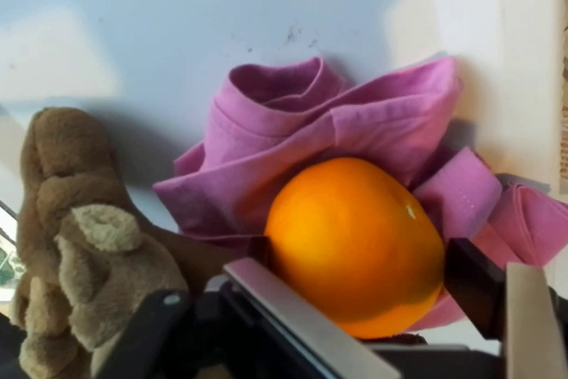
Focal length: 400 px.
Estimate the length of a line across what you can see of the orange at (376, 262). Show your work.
Physical size ~ 7.3 cm
Edge pixels: (287, 184), (430, 309)
Apparent size = sqrt((430 - 287)**2 + (309 - 184)**2) = 190 px
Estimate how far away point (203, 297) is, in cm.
11.9
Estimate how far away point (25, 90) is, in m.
0.18
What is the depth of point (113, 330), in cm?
13.4
